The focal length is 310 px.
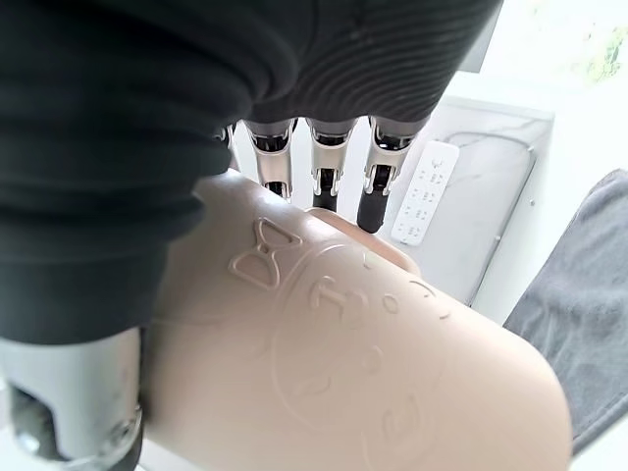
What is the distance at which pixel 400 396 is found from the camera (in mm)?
89

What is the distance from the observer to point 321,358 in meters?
0.086

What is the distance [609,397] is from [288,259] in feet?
0.946

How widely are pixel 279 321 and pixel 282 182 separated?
0.092m

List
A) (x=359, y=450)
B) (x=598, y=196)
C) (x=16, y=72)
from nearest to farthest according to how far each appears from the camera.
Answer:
(x=16, y=72) → (x=359, y=450) → (x=598, y=196)

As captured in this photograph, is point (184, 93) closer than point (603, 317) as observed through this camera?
Yes

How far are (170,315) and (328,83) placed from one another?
0.075m

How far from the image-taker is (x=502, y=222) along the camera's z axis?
668 millimetres

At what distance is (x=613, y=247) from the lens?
0.280 meters

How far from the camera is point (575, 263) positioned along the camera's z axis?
1.094 ft

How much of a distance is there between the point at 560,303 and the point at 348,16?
1.302 feet

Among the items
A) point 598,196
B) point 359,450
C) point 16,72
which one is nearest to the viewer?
point 16,72

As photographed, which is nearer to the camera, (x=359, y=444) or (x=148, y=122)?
(x=148, y=122)

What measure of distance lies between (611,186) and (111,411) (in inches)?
17.85

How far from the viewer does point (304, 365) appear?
0.084 metres

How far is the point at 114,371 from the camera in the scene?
69mm

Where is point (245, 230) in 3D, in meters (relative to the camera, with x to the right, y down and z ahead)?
(-0.016, -0.007, 0.093)

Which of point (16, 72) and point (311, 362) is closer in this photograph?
point (16, 72)

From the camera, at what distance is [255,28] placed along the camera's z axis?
0.164ft

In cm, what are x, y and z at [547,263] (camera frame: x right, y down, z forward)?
(31.7, 1.3, 39.5)

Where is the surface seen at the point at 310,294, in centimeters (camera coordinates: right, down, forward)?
(0.4, 1.3, 9.2)

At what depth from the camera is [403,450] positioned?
8.6 cm

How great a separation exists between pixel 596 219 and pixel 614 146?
11.3cm
